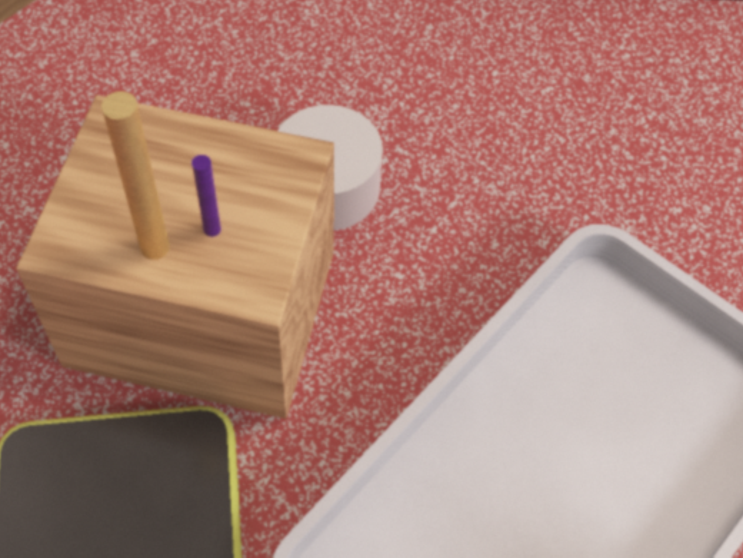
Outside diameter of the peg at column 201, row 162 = 0.2 inches
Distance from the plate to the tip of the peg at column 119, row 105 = 2.6 inches
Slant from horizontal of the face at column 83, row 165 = 0°
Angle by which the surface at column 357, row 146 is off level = 0°
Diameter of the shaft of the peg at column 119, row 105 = 0.3 inches
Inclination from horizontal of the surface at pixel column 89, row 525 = 0°
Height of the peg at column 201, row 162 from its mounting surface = 1.3 inches
